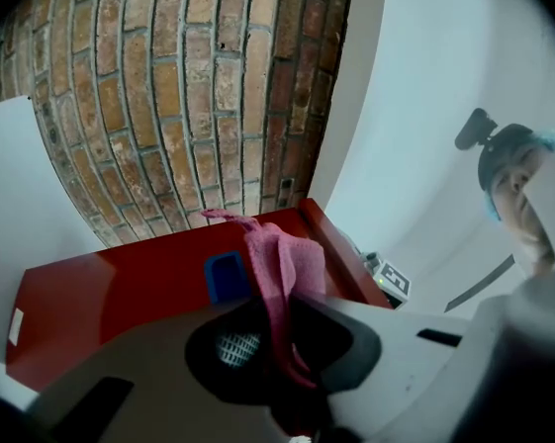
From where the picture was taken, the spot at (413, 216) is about 1056 millimeters away.
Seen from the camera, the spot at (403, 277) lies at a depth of 198 millimeters.
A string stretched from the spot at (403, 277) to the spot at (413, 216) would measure 1322 millimeters.
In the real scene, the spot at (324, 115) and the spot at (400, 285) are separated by 431 millimeters, point to point.
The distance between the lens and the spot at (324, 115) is 348 millimeters.
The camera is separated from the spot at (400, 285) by 179 millimeters.
